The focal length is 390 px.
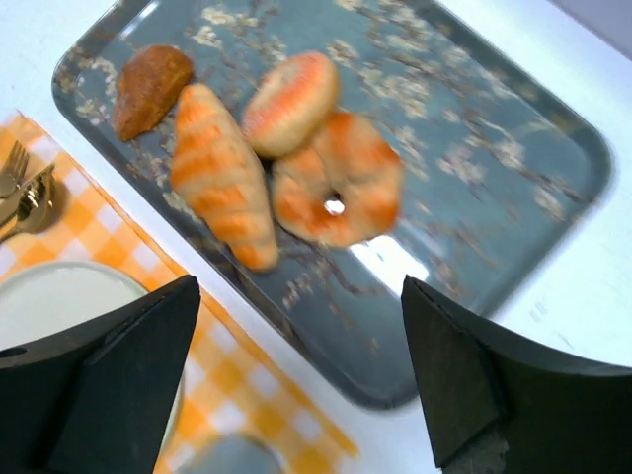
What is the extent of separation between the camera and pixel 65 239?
14.02 inches

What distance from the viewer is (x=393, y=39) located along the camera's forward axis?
358mm

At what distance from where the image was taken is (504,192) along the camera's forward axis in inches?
13.20

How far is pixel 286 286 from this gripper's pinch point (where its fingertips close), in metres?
0.193

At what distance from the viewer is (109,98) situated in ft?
1.225

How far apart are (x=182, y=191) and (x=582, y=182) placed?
1.102ft

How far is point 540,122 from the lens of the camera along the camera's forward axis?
339 millimetres

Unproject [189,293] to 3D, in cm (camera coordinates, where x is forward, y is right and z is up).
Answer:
(14.0, -4.6, -1.8)

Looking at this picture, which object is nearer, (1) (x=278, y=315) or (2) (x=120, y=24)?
(1) (x=278, y=315)

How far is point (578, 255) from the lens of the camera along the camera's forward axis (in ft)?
1.076

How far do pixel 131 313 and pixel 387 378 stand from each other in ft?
0.875

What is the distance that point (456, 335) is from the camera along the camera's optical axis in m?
0.094

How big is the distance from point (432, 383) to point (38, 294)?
37.2cm

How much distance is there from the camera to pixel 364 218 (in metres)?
0.314

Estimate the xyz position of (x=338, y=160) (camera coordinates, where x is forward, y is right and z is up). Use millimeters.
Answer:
(299, 17, 63)

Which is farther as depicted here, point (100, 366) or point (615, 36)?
point (615, 36)

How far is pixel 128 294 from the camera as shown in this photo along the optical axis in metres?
0.342

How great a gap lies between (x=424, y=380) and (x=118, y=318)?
0.300 ft

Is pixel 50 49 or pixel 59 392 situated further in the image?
pixel 50 49

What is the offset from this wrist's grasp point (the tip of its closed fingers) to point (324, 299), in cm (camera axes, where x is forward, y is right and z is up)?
(18.8, 1.3, -3.3)

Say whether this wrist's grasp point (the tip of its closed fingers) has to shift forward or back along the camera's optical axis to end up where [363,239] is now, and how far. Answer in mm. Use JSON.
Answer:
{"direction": "forward", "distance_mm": 176}

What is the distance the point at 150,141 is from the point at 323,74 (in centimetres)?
18.2

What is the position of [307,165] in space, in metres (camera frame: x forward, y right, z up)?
(0.305, -0.007, 0.061)

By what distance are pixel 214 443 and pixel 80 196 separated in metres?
0.254

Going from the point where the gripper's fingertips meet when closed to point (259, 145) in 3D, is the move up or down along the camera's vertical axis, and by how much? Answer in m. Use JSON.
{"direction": "up", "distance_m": 0.091}

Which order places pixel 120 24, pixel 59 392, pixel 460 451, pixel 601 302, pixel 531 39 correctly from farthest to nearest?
pixel 120 24 > pixel 531 39 > pixel 601 302 > pixel 460 451 > pixel 59 392

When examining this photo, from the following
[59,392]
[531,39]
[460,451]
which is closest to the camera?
[59,392]
